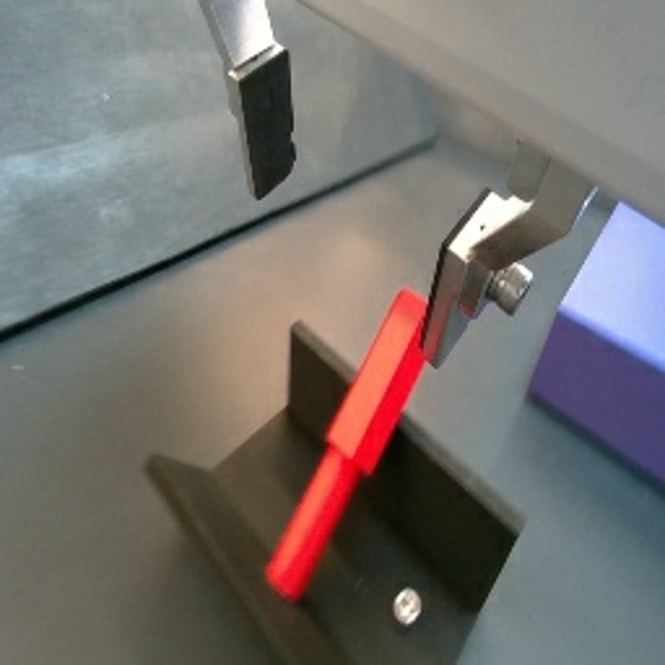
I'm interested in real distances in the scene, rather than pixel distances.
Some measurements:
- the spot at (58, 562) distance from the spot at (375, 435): 5.5 in
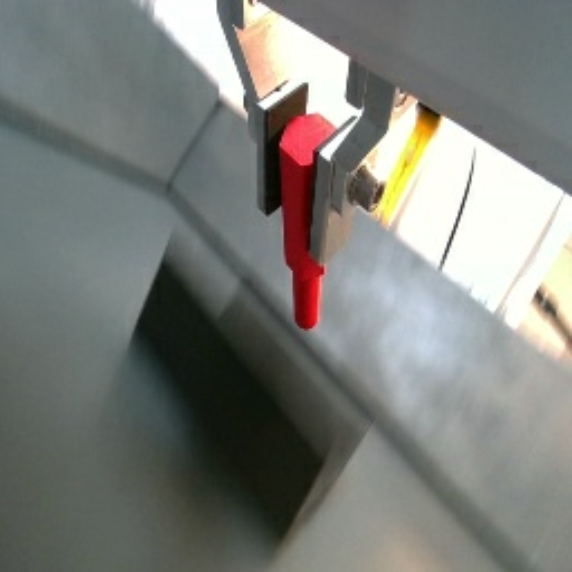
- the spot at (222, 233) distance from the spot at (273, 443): 14.0 in
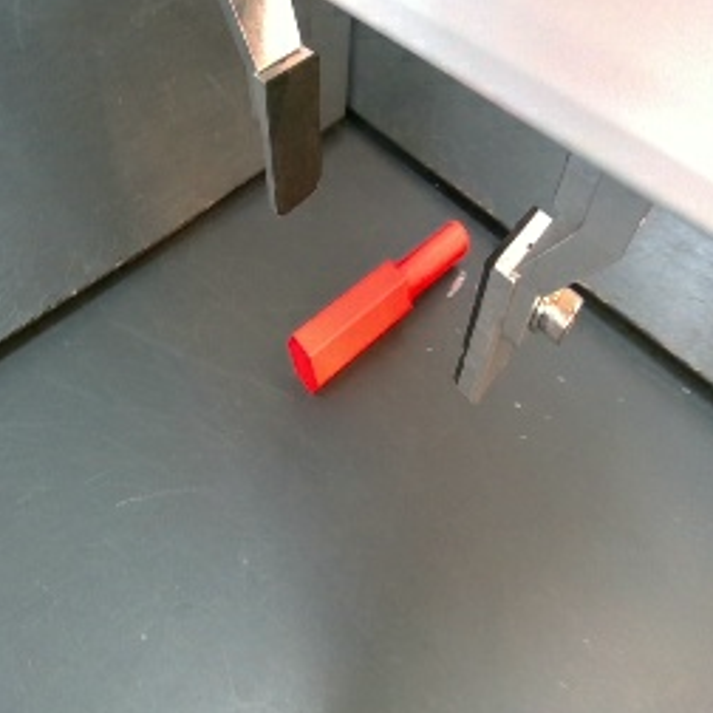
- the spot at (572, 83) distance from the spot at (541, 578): 5.4 in
